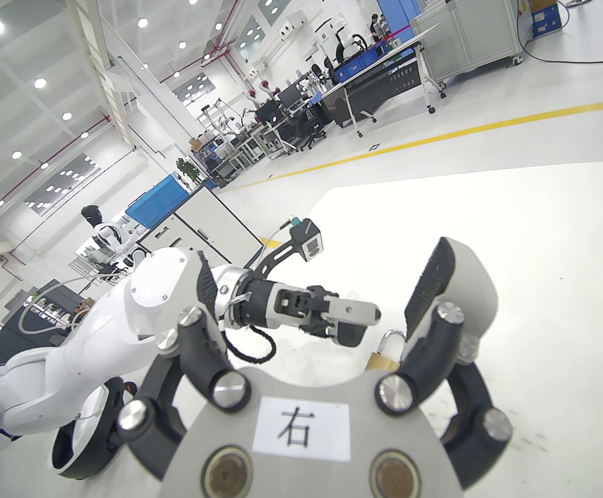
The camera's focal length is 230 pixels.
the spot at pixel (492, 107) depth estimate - 72 in.
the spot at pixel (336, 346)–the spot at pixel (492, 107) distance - 97 in.
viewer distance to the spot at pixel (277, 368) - 16 in.
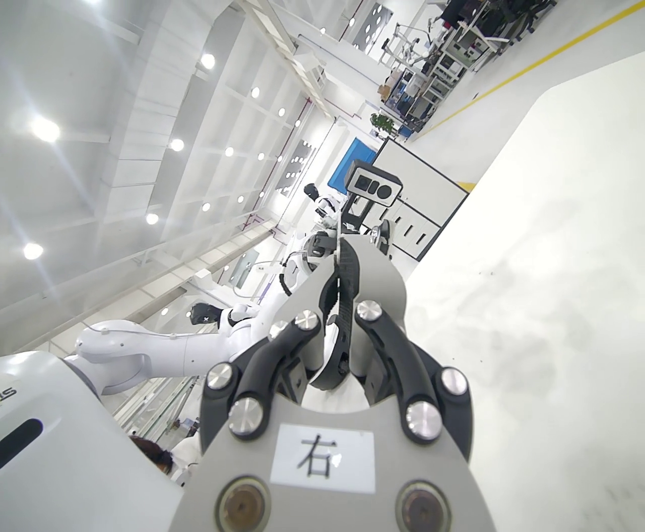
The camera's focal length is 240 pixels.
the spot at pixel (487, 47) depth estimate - 148 in.
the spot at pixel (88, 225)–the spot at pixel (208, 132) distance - 91 in.
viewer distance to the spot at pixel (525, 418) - 7 in.
